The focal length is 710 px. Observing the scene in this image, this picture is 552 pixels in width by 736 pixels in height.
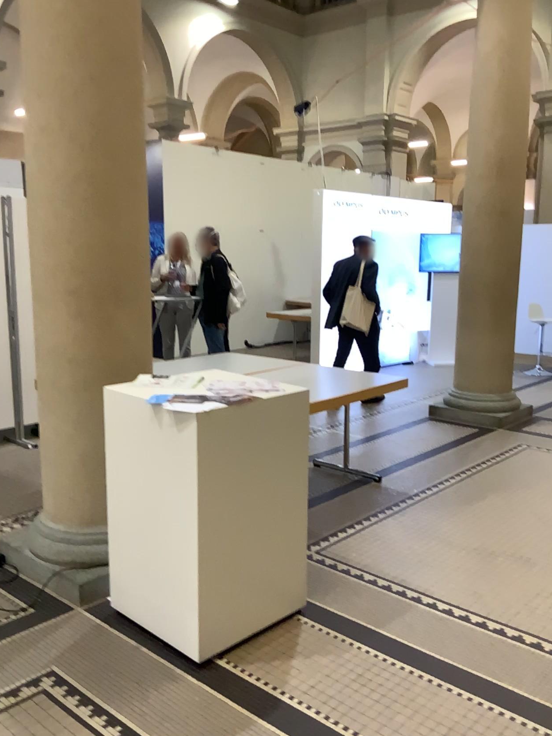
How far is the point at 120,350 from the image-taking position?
3.28 m

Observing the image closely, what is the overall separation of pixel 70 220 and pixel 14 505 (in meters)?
1.93

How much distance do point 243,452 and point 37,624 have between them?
118 centimetres

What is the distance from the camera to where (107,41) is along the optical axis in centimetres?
302

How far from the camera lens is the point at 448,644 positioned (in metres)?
2.81

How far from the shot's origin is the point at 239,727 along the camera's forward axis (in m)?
2.33

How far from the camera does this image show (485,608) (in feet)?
10.1

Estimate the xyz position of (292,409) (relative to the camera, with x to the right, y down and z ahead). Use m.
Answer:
(0.07, 0.17, 2.89)

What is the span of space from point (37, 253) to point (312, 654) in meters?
2.07

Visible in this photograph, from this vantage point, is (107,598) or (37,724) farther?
(107,598)

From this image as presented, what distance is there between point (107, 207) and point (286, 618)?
1937mm

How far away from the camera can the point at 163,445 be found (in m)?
2.64

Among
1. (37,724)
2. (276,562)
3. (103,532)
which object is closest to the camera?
(37,724)

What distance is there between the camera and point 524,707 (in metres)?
2.42

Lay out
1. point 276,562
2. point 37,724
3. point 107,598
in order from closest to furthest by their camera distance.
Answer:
1. point 37,724
2. point 276,562
3. point 107,598

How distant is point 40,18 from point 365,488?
3.19m

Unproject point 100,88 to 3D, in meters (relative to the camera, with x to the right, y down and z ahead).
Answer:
(-0.74, -1.19, 3.02)

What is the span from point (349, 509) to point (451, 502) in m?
0.66

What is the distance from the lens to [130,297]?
10.8 ft

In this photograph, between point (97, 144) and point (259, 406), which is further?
point (97, 144)

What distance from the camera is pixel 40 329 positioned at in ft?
10.7

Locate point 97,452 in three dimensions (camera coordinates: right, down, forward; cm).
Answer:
(-83, 39, 331)

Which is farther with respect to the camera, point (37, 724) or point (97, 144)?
point (97, 144)
